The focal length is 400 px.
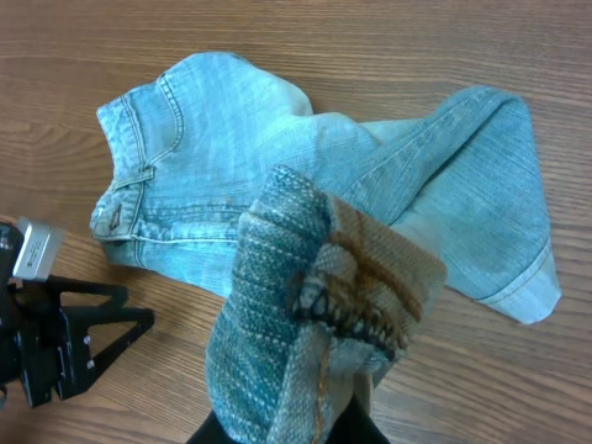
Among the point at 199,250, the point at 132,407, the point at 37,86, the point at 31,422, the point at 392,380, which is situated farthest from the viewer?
the point at 37,86

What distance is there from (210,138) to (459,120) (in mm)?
230

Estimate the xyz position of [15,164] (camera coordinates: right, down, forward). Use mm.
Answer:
(-363, -74, 507)

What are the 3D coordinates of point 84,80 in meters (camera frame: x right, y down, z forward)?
(-0.261, -0.175, 0.486)

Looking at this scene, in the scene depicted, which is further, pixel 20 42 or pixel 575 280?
pixel 20 42

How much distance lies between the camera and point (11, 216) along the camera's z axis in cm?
50.1

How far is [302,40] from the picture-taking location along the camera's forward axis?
404mm

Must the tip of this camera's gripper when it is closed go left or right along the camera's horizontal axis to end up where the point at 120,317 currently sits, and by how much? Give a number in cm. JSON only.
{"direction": "left", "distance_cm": 14.3}

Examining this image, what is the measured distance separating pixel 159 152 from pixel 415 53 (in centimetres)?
26.7

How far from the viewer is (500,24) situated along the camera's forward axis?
349 millimetres

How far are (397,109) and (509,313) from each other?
0.198 m

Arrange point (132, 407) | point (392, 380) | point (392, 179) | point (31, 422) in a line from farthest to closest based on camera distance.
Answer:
point (31, 422) → point (132, 407) → point (392, 380) → point (392, 179)

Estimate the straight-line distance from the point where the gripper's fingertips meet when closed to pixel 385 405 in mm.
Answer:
292

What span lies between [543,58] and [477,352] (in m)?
0.251

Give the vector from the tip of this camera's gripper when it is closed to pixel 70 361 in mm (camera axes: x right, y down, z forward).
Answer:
(-167, 70, 200)

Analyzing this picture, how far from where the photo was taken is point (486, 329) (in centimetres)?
32.9

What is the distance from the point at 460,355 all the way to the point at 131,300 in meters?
0.333

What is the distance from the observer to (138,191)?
0.412 metres

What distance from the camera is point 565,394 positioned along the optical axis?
309 millimetres

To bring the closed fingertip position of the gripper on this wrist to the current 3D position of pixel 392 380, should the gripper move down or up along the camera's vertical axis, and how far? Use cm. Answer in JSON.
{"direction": "down", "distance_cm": 10.3}

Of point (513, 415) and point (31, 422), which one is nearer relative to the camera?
point (513, 415)

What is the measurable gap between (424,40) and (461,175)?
146 millimetres

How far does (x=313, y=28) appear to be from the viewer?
15.79 inches

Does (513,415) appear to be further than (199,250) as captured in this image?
No

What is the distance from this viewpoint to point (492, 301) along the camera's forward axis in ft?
1.023

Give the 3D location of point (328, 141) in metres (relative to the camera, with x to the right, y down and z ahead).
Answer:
(0.028, -0.070, 0.350)

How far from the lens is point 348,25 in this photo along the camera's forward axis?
1.282ft
